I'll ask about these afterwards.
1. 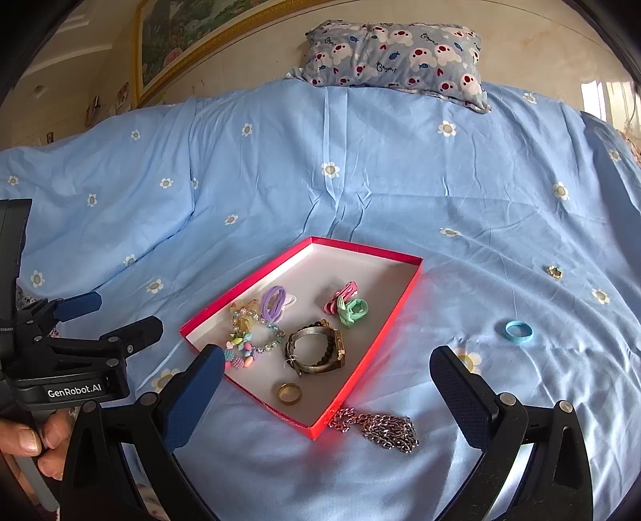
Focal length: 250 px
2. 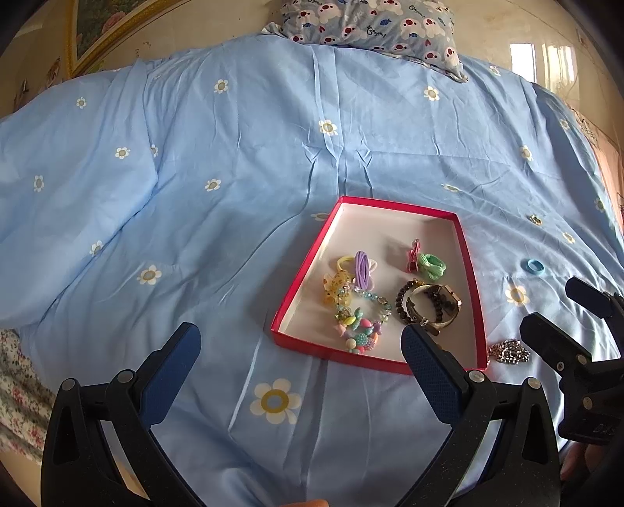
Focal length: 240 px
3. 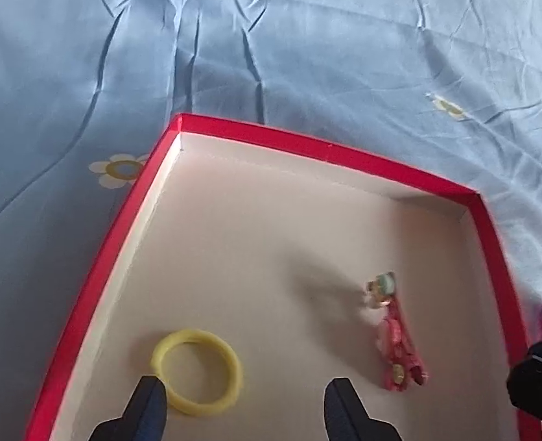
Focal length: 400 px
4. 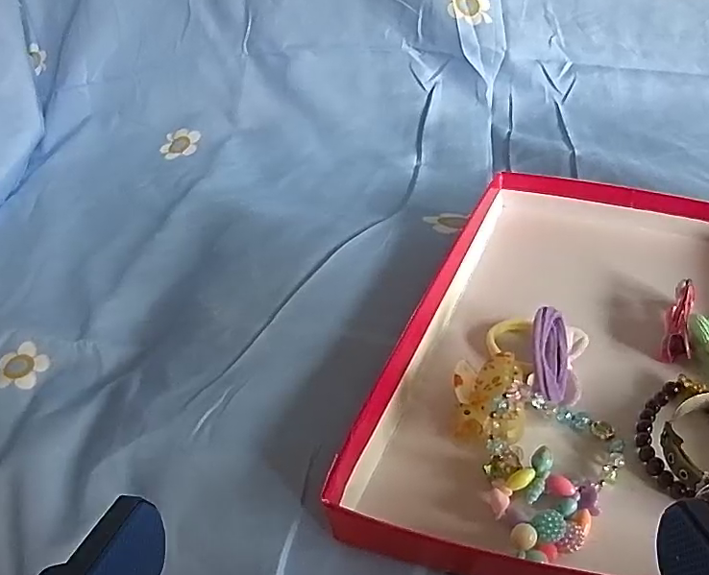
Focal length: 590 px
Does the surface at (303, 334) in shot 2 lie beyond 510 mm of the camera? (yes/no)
No.
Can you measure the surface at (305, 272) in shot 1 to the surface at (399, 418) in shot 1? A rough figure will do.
276 mm.
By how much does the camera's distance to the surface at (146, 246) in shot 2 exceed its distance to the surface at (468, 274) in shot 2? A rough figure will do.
184 mm.
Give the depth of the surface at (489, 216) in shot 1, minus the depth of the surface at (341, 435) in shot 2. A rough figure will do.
278 mm.
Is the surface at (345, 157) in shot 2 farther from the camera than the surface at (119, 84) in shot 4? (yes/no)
No.
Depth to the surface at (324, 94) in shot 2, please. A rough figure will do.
507 mm.
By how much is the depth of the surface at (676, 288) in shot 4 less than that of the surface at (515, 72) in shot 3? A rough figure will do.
114 mm.
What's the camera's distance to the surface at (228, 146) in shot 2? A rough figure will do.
581 mm.
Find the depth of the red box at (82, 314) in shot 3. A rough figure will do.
140 mm.
